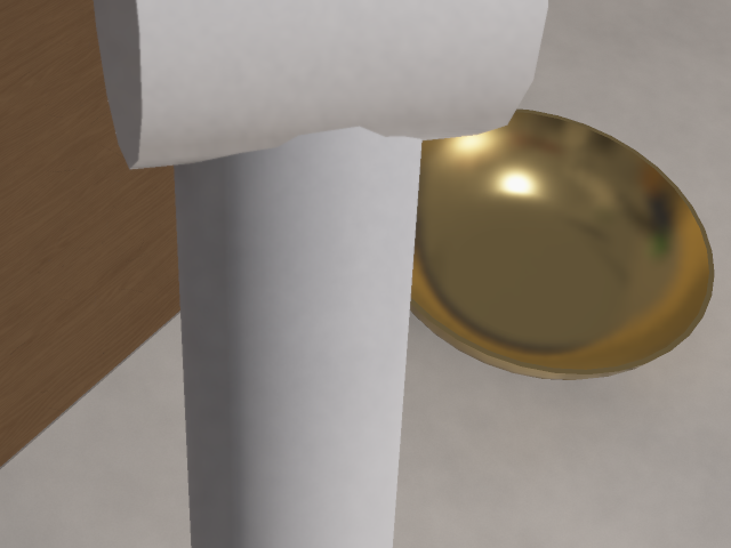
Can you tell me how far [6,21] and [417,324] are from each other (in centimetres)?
151.8

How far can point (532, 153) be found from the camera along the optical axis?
692 mm

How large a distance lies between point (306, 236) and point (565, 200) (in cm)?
46.8

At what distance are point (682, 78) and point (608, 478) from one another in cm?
34.9

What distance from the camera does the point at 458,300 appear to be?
0.638m

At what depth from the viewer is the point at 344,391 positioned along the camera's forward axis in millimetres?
268

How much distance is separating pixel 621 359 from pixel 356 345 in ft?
1.209

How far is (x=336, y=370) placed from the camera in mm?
264

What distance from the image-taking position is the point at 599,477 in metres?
0.582

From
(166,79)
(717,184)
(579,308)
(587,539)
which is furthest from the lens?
(717,184)

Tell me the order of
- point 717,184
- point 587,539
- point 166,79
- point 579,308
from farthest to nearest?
1. point 717,184
2. point 579,308
3. point 587,539
4. point 166,79

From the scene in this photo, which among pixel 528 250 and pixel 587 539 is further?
pixel 528 250

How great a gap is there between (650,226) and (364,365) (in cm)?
43.6

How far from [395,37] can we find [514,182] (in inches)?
18.94

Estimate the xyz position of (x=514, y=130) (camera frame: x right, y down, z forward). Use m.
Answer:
(0.090, -0.086, 0.688)

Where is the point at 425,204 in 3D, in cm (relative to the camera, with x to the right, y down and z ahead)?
(3.5, -4.0, 66.7)

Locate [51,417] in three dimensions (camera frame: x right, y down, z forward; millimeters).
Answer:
(-399, 183, 1453)

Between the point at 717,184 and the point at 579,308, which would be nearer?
the point at 579,308

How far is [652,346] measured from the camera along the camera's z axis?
1.981 feet

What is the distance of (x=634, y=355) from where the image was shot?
1.979 ft

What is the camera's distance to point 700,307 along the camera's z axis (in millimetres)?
603

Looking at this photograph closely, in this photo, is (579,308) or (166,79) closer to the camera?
(166,79)

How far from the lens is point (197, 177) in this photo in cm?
24.7
